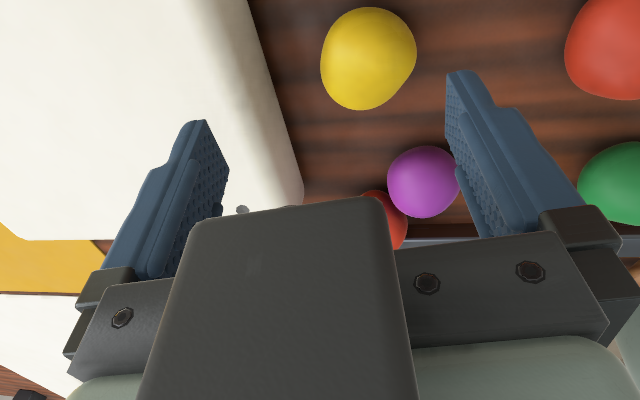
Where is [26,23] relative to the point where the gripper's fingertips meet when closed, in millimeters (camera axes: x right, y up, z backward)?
(-138, 51, -17)

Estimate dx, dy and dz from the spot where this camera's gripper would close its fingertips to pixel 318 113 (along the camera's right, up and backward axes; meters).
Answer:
(-0.004, 0.027, -0.093)

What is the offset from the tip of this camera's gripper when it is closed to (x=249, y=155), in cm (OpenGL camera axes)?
(-4.3, -0.6, -5.6)

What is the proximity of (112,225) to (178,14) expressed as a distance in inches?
7.16

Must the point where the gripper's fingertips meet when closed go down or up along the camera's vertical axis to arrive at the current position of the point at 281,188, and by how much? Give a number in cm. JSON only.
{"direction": "down", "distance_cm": 2.3}

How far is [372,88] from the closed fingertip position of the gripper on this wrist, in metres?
0.047

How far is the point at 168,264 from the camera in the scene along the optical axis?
0.360ft

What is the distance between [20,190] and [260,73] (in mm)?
198

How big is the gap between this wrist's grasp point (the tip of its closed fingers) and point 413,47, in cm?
6.6

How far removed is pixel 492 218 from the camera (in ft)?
0.352

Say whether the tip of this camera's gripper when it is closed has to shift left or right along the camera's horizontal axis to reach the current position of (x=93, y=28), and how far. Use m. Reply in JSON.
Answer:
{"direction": "left", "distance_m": 0.105}

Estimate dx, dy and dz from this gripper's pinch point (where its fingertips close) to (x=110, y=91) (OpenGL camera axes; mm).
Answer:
(-111, 25, -38)

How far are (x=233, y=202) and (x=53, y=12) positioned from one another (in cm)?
12.9

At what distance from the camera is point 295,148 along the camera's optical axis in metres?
0.272

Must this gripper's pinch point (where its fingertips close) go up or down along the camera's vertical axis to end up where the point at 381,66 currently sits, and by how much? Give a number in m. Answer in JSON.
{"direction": "up", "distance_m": 0.032}

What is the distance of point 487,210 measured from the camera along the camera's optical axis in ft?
0.364

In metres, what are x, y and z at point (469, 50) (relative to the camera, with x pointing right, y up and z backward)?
(0.082, 0.082, -0.206)

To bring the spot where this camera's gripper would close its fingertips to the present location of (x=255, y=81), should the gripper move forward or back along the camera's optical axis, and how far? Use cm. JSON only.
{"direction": "forward", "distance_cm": 4.6}

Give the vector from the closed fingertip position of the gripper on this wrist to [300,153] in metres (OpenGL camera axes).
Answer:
(-0.017, 0.003, -0.120)

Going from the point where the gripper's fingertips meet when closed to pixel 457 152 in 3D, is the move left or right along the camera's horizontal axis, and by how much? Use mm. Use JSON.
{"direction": "right", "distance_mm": 47}
